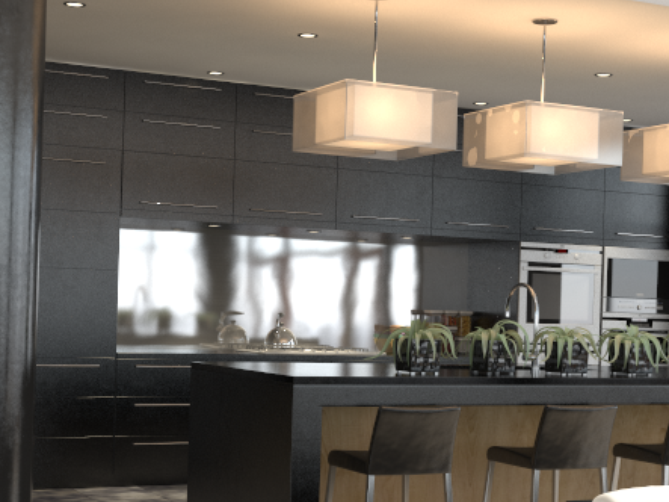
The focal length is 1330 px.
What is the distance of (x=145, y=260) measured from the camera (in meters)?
8.85

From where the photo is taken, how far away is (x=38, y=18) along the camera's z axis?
16.0ft

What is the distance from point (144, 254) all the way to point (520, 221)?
103 inches

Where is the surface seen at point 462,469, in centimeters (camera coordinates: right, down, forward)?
(60, 101, 614)

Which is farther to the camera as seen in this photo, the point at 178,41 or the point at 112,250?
the point at 112,250

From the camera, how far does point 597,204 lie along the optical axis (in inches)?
378

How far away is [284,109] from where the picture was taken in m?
8.56

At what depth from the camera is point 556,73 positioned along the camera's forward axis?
775cm

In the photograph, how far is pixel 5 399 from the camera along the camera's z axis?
4.74 m

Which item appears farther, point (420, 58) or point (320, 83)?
point (320, 83)

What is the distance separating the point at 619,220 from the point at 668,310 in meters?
0.80

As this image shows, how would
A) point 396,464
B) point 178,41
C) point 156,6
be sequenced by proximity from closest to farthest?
point 396,464 → point 156,6 → point 178,41

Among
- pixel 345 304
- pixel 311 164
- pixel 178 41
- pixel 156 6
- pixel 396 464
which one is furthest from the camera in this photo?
pixel 345 304

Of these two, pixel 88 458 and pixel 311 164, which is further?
pixel 311 164

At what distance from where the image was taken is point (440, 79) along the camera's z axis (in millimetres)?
8090

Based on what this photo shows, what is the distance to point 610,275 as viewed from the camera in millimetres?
9650

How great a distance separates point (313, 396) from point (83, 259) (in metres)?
3.16

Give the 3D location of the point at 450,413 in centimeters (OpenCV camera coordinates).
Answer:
(47, 65, 531)

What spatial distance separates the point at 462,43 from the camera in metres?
6.98

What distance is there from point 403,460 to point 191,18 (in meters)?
2.59

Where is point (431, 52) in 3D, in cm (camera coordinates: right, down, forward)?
(52, -107, 726)

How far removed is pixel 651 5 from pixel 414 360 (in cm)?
193

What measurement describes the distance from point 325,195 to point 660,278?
2.81 meters
